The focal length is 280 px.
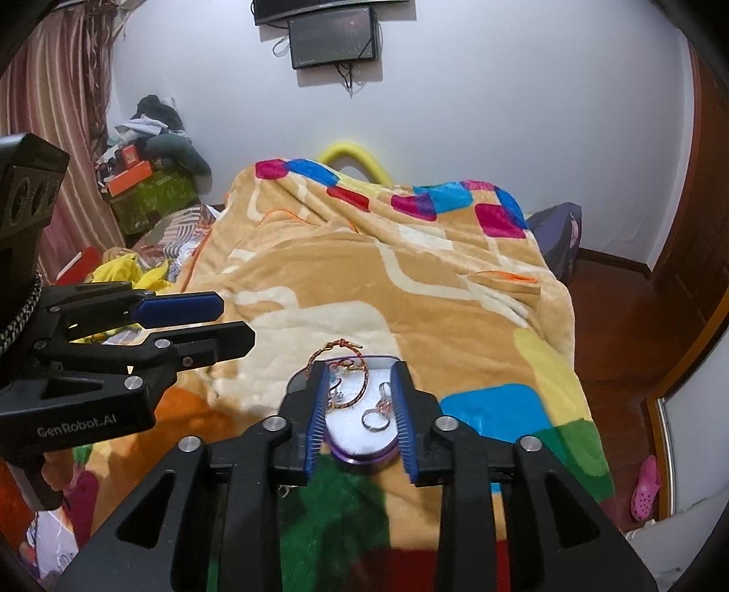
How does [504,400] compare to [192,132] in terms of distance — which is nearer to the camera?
[504,400]

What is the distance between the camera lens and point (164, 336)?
0.328 ft

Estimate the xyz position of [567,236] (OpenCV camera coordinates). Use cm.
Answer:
(96.9, -29.6, 99.0)

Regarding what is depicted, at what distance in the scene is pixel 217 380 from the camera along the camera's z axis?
0.252 meters

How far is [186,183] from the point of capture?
1444 millimetres

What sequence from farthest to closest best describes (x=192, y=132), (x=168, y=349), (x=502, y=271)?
(x=192, y=132) > (x=502, y=271) > (x=168, y=349)

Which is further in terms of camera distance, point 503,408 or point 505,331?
point 505,331

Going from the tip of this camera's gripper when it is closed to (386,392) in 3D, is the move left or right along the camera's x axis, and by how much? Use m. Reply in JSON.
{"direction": "right", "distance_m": 0.024}

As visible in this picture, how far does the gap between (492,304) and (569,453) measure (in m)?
0.211

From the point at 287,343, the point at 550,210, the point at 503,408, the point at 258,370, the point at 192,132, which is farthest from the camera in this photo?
the point at 192,132

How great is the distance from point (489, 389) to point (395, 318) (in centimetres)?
12.7

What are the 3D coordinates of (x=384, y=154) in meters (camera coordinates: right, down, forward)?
(0.146, -0.724, 1.245)

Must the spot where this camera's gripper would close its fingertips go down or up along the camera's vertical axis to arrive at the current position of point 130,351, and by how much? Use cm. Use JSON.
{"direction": "up", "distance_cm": 1.7}

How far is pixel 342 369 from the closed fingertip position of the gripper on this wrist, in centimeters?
11.3

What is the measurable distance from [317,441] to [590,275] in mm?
1789

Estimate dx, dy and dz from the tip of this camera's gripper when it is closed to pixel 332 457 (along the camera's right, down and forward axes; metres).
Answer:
(-0.018, 0.084, 0.063)

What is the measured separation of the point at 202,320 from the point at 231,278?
0.808 feet

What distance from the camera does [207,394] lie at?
0.234 meters

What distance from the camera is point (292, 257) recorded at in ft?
1.205

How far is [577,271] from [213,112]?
2280mm

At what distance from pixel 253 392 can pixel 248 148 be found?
5.041 feet

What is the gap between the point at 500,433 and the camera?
19.3 centimetres

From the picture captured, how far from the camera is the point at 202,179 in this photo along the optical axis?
1.519 meters

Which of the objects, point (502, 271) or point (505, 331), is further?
point (502, 271)

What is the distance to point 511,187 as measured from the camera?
1183 mm

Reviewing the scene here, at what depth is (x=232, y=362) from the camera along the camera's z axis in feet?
0.892

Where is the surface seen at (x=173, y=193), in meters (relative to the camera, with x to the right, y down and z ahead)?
(-1.100, -0.656, 1.355)
